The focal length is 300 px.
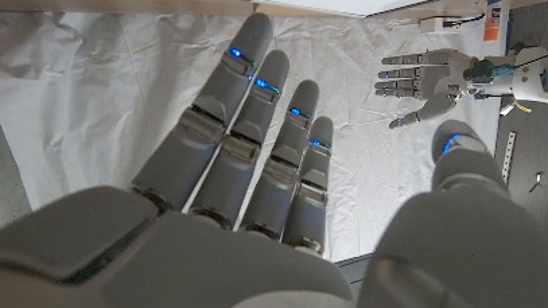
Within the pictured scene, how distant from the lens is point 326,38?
0.956 meters

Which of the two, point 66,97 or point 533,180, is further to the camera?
point 533,180

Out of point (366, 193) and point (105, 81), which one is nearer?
point (105, 81)

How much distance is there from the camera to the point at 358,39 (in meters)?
0.988

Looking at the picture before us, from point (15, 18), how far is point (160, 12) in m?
0.299

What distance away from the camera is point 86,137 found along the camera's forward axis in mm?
845

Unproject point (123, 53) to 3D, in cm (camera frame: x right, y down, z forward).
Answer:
(-38.7, -24.2, 82.2)

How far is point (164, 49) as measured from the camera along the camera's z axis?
84.2 centimetres

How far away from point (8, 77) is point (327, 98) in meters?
0.816

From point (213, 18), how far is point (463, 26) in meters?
0.926

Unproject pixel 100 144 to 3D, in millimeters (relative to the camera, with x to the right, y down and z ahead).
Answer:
(-464, -23, 859)

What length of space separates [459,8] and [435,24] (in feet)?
0.451

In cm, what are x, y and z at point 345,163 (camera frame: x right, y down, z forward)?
(26.5, 3.3, 106.9)

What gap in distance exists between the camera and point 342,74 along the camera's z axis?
997 mm

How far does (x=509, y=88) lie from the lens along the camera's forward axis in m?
0.429

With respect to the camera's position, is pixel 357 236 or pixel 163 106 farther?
pixel 357 236

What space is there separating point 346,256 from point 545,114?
1.923m

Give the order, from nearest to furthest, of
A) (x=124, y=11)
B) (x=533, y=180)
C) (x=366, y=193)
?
(x=124, y=11)
(x=366, y=193)
(x=533, y=180)

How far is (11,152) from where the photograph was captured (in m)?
0.782

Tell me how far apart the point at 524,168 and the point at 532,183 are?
11.2 centimetres

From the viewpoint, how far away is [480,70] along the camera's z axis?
451mm

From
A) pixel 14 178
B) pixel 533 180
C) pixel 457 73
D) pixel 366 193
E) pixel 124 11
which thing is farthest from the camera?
pixel 533 180

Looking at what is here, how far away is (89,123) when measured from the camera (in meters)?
0.838
